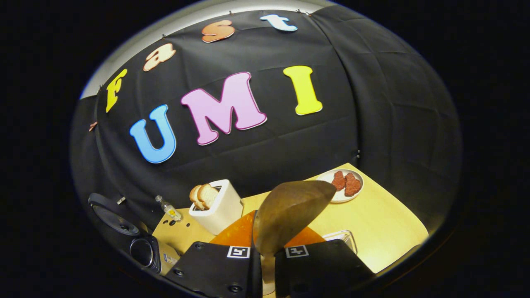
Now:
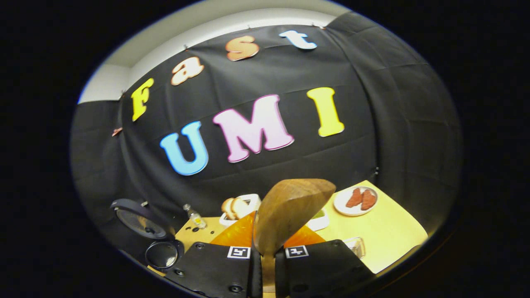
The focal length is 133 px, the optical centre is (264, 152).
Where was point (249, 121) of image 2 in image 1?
[218, 99]
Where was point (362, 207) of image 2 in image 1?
[346, 193]
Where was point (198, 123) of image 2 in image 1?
[165, 106]
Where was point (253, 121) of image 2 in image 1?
[223, 99]
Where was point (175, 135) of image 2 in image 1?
[143, 121]
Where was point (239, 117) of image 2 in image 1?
[208, 96]
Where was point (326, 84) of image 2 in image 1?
[304, 63]
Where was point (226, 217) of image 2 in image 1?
[195, 207]
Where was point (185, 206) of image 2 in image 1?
[157, 197]
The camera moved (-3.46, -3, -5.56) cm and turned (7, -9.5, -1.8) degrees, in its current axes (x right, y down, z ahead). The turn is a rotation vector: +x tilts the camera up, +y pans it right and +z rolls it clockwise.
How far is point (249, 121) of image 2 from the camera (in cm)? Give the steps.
Match in image 1: (218, 99)
Lens distortion: too large to triangulate
Estimated depth: about 66.3 cm
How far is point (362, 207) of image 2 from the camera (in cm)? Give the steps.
Match in image 1: (346, 193)
Lens distortion: too large to triangulate
Estimated depth: about 38.5 cm
